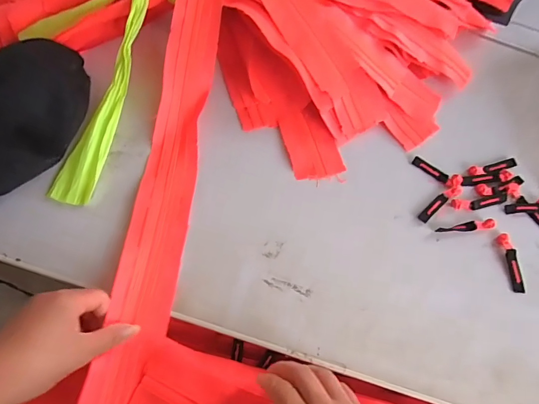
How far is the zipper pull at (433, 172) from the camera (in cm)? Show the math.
Endpoints: (411, 162), (461, 184)
True size ≈ 6.6 cm
Size in pixels = sqrt((461 - 411)^2 + (184 - 162)^2) = 55 px
Focal length ≈ 370 px
Distance from the camera = focal length * true size / size in pixels = 370 * 6.6 / 55 = 44.4 cm
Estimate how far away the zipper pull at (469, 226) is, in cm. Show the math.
Endpoints: (434, 231), (495, 223)
True size ≈ 7.0 cm
Size in pixels = sqrt((495 - 434)^2 + (231 - 223)^2) = 62 px
Distance from the camera = focal length * true size / size in pixels = 370 * 7.0 / 62 = 41.8 cm
